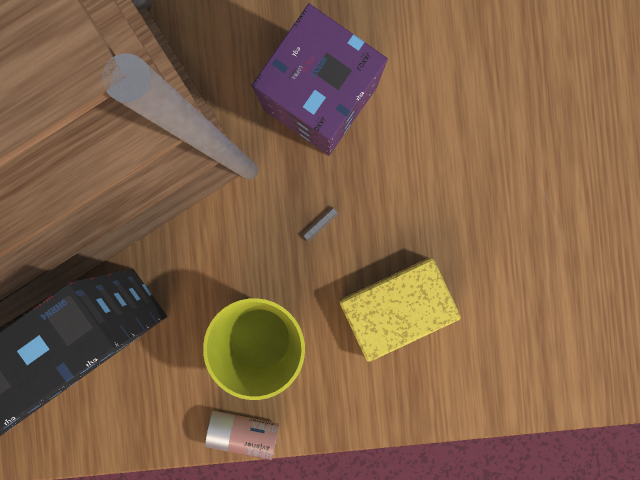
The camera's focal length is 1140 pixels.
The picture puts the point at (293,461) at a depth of 187.0 cm.
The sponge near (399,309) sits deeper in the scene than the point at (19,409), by 22.8 cm.
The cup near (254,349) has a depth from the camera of 103.2 cm.
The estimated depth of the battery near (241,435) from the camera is 100.4 cm.
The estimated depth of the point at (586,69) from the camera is 103.2 cm.
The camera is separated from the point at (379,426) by 103.6 cm.
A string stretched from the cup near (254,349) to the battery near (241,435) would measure 7.9 cm.
